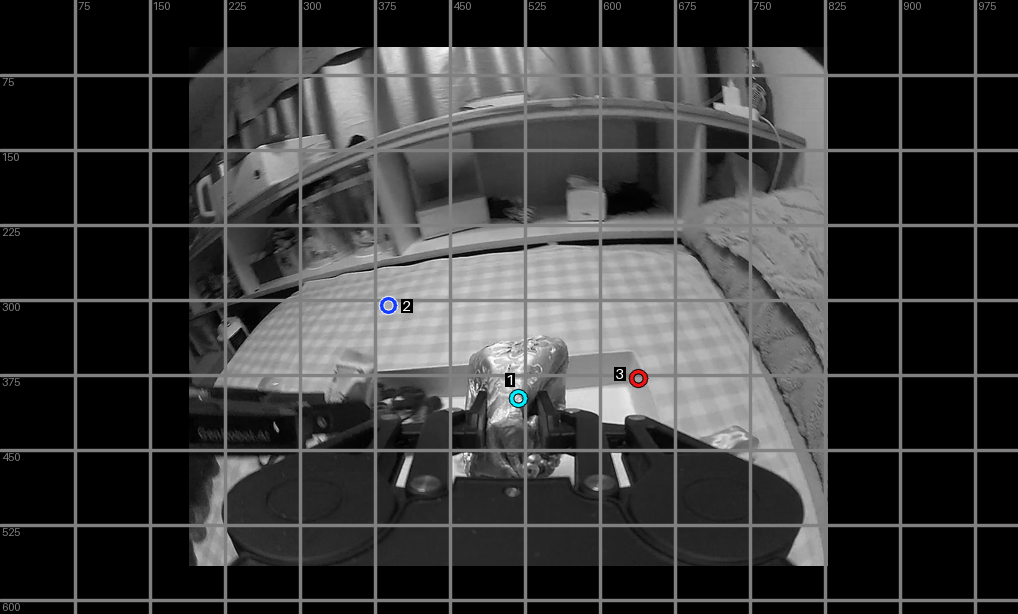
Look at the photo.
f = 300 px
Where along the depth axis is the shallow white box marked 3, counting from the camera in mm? Maybe 297 millimeters.
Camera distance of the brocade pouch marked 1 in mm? Maybe 112 millimeters.
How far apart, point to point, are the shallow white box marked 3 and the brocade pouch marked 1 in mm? Close to 229 millimeters.
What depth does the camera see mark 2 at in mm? 536 millimeters from the camera.
